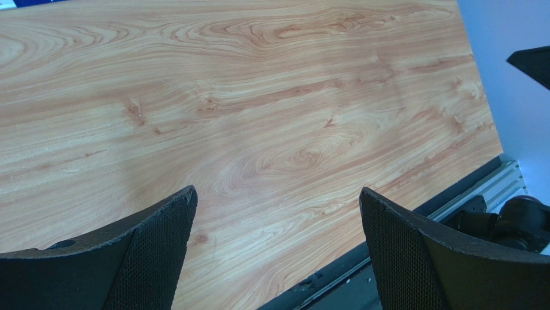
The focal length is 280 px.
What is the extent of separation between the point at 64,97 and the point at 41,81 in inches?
1.00

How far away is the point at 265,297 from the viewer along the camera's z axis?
1.223 ft

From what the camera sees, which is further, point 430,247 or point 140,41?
point 140,41

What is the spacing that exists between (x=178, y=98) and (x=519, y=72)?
756mm

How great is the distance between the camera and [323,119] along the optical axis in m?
0.45

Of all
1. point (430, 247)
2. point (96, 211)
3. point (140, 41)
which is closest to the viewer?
point (430, 247)

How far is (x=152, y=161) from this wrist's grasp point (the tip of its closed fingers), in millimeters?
236

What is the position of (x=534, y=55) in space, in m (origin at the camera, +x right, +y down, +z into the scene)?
(0.271, -0.108, 0.293)

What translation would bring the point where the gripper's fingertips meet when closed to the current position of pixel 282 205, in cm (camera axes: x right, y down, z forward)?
(0.6, 4.9, 25.2)

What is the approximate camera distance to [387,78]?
0.54 m

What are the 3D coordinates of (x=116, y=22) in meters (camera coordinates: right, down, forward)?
(-0.194, -0.161, 0.330)

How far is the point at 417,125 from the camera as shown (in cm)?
55.8

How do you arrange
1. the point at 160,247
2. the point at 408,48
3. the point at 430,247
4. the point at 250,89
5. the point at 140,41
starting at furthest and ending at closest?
1. the point at 408,48
2. the point at 250,89
3. the point at 140,41
4. the point at 160,247
5. the point at 430,247

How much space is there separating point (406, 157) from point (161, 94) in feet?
1.44

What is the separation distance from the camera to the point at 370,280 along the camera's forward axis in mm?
455

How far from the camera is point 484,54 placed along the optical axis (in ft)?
2.24

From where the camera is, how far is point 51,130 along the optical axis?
0.951ft

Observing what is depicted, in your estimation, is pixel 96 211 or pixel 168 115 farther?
pixel 168 115

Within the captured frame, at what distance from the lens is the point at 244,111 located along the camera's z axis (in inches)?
15.42

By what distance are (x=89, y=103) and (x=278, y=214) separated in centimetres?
26.8

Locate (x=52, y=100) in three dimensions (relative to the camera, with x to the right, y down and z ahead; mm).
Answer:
(-241, -60, 293)

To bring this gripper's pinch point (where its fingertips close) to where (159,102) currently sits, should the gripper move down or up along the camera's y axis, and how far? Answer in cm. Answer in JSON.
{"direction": "up", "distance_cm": 8.7}

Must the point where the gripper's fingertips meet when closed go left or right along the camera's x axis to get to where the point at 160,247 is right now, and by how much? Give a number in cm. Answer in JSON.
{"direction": "left", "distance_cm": 4.3}

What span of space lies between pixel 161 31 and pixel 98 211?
230 millimetres

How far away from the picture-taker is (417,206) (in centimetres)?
53.0

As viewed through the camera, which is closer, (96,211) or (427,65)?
(96,211)

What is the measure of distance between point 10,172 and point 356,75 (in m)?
0.49
